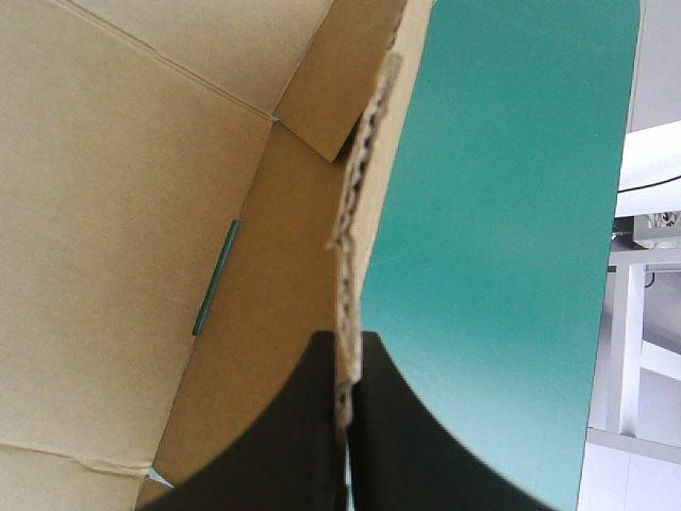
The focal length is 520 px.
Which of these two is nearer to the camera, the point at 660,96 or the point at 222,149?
the point at 222,149

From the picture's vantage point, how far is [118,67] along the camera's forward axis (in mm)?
269

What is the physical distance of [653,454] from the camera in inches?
49.85

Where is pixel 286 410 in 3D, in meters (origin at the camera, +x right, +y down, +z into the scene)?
(-0.008, 0.029, 0.084)

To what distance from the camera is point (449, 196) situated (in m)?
0.366

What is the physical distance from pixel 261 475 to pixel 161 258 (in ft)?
0.748

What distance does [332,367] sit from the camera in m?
0.099

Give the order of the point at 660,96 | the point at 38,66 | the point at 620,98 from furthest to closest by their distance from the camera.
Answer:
the point at 660,96 > the point at 620,98 > the point at 38,66

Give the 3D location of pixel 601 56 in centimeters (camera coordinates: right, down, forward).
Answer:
(24.0, -15.9, 48.4)

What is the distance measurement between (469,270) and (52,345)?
10.18 inches

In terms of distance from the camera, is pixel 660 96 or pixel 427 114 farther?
pixel 660 96

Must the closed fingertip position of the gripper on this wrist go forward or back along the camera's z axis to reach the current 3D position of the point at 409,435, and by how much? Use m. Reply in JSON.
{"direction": "back", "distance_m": 0.045}

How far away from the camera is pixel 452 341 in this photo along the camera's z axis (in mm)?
354

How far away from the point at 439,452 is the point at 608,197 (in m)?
0.461

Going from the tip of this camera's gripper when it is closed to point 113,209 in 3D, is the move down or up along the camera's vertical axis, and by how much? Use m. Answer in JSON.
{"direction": "up", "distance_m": 0.043}

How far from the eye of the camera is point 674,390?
1.682m

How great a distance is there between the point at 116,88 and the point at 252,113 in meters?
0.076

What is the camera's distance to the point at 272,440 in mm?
76

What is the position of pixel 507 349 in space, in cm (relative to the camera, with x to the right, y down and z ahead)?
(12.1, 8.6, 38.2)

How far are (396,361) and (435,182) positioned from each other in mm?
123

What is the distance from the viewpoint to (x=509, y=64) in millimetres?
413

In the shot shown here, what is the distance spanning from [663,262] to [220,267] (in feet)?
5.085

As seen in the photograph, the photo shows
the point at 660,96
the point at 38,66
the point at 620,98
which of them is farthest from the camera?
the point at 660,96

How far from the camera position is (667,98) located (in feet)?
3.503

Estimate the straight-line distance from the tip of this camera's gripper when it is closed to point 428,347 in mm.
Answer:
231

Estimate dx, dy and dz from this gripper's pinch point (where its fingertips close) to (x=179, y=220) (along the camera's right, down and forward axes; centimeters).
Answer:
(-8.7, -3.8, 16.1)

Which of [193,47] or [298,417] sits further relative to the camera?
[193,47]
